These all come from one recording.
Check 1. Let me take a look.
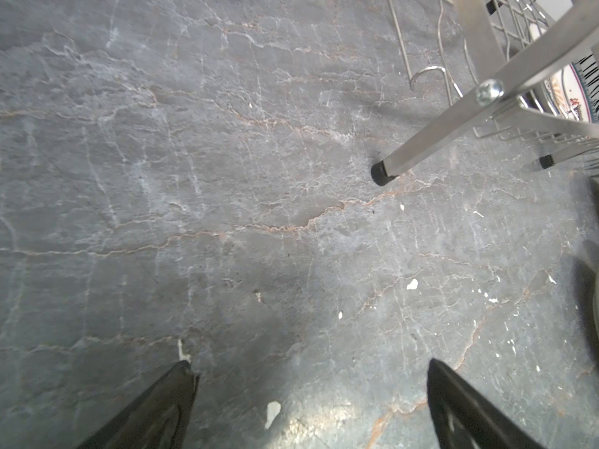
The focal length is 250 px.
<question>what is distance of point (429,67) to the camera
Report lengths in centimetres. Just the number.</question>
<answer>24.0</answer>
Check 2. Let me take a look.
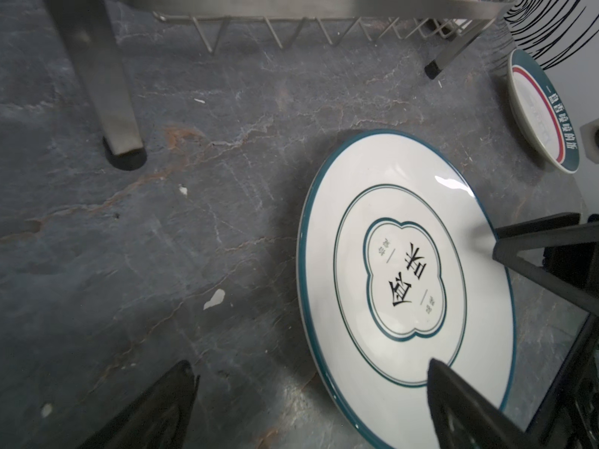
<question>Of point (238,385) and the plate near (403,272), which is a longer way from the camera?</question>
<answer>plate near (403,272)</answer>
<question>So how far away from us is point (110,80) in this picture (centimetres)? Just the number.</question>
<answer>8.0</answer>
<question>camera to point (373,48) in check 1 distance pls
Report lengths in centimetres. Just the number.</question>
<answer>21.5</answer>
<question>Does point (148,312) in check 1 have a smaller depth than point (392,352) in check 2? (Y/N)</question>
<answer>Y</answer>
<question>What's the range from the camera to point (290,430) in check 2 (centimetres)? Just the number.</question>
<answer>12.5</answer>
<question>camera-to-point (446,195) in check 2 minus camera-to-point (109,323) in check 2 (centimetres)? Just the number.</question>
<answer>10.6</answer>
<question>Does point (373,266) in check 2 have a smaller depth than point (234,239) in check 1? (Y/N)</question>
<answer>N</answer>
